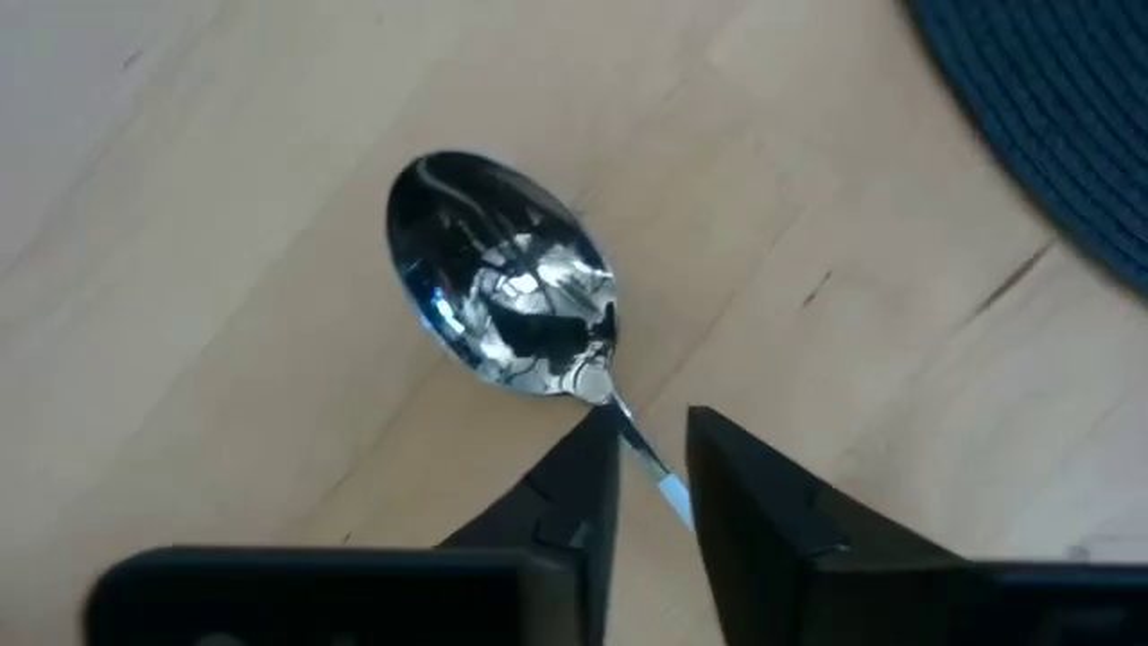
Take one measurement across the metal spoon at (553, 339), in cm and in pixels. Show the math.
Real span ≈ 2.9 cm
Edges: (511, 389), (610, 273)
Span in pixels = √((610 − 511)² + (389 − 273)²) = 153 px
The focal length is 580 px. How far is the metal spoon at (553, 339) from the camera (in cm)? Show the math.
Depth = focal length × real span ÷ span in pixels = 580 × 2.9 ÷ 153 = 11.0 cm
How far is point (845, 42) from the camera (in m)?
0.13
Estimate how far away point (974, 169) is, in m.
0.14
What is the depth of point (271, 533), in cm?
11.8
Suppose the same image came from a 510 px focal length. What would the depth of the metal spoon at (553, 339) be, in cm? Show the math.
Depth = focal length × real span ÷ span in pixels = 510 × 2.9 ÷ 153 = 9.7 cm
